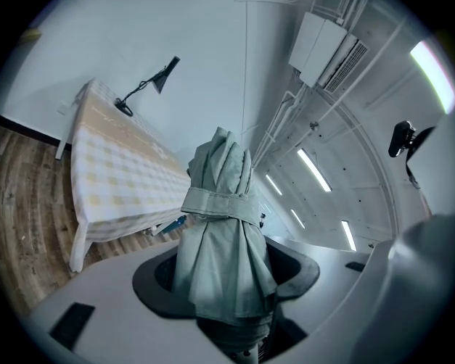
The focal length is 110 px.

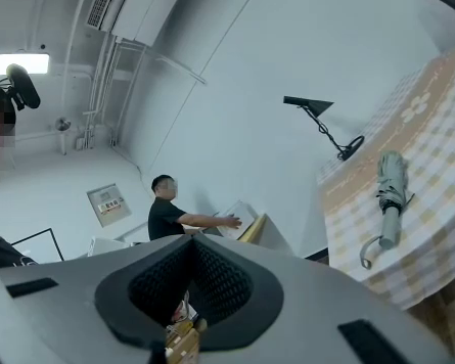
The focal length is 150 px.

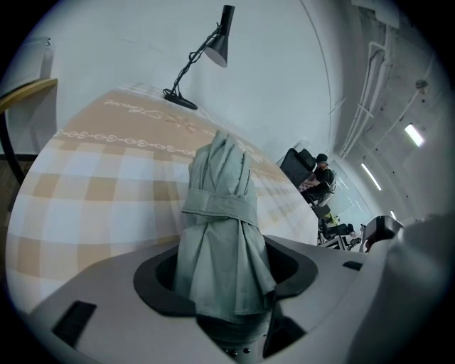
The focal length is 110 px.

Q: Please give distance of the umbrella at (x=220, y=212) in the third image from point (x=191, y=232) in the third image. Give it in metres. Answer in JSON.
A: {"estimate_m": 0.03}
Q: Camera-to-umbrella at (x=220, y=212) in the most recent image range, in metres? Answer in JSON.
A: {"estimate_m": 0.09}
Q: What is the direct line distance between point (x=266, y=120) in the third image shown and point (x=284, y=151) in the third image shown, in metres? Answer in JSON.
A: {"estimate_m": 0.89}
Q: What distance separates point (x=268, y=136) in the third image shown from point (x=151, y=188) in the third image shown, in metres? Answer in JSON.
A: {"estimate_m": 1.46}
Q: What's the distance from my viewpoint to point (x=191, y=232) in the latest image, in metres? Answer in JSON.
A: {"estimate_m": 0.08}
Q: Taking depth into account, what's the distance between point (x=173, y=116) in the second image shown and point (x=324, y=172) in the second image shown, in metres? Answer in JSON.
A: {"estimate_m": 1.63}
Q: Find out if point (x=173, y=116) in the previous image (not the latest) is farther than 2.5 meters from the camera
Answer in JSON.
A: {"estimate": false}
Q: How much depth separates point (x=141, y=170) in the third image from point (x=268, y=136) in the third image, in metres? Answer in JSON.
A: {"estimate_m": 1.17}
